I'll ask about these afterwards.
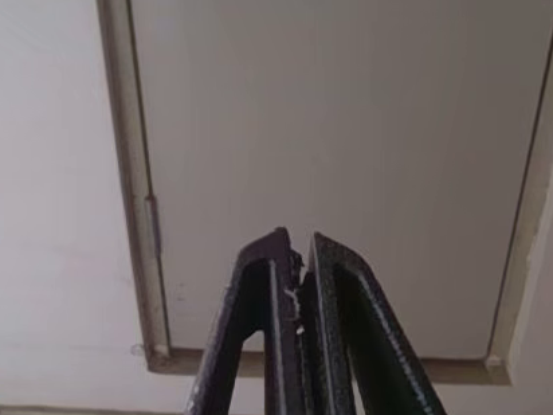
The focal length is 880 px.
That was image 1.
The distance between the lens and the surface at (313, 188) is 1203 millimeters.
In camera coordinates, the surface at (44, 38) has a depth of 1059 millimeters.
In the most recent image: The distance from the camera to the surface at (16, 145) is 1142 millimeters.
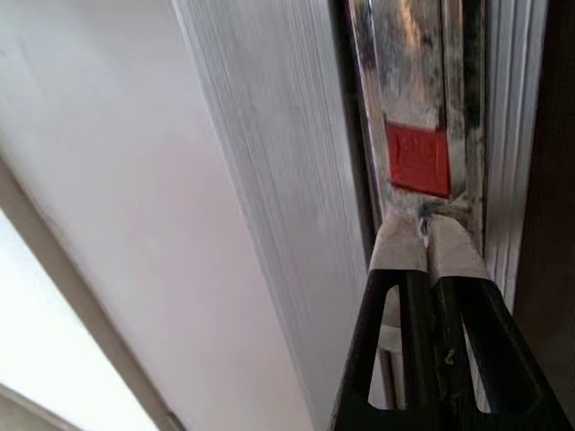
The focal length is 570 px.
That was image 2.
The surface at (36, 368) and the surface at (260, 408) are 666 millimeters apart.
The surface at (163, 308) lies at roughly 792 millimeters from the camera.
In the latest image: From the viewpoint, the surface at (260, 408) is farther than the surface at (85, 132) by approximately 250 millimeters.
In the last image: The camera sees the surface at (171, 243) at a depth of 656 millimeters.
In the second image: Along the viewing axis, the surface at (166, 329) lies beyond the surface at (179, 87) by 367 millimeters.
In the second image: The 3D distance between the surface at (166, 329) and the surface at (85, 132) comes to 343 millimeters.
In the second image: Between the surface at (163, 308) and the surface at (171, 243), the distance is 170 millimeters.
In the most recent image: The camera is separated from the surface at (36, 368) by 1299 millimeters.
